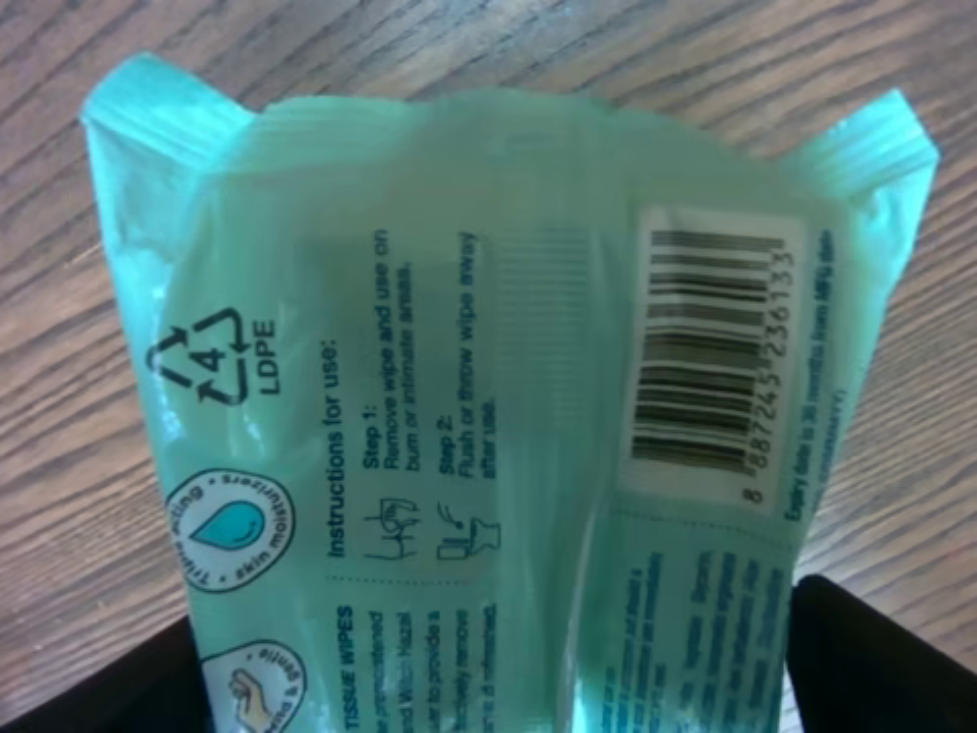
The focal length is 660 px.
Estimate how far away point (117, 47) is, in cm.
14.5
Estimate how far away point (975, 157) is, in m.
0.16
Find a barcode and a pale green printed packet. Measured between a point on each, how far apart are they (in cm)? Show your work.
Barcode: at (709, 267), depth ≈ 6.3 cm
Pale green printed packet: at (501, 314), depth ≈ 6.1 cm
Gap in the image plane ≈ 2.0 cm
Depth gap = 6.3 - 6.1 = 0.2 cm
Distance = √(gap in the image plane² + depth gap²) = √(2.0² + 0.2²) = 2.0 cm
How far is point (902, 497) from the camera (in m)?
0.19
